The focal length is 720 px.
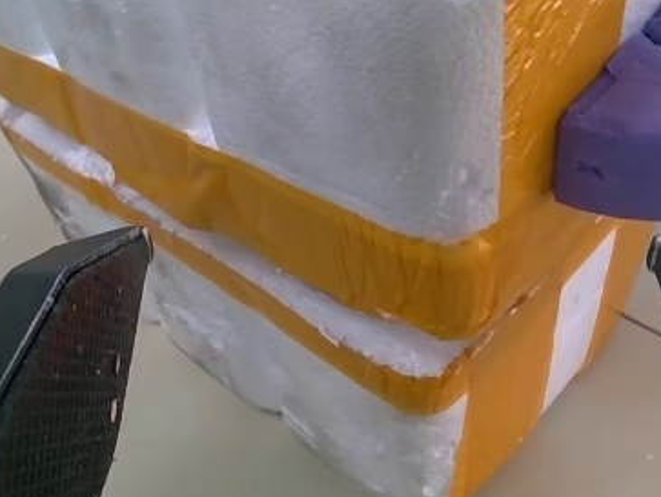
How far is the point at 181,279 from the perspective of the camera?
0.248m

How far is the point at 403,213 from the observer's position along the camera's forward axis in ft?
0.455

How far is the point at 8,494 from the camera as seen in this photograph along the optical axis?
0.061 m

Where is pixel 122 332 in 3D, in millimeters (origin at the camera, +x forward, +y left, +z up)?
(91, 26, -11)

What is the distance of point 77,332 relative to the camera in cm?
7.5

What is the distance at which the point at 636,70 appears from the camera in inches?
5.83

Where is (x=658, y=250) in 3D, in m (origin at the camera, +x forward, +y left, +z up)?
(0.105, -0.047, 0.000)

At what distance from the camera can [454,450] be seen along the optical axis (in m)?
0.214

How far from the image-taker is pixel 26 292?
0.241 ft

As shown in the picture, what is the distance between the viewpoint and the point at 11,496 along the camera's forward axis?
0.202 feet

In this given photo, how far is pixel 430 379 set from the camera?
0.582 feet
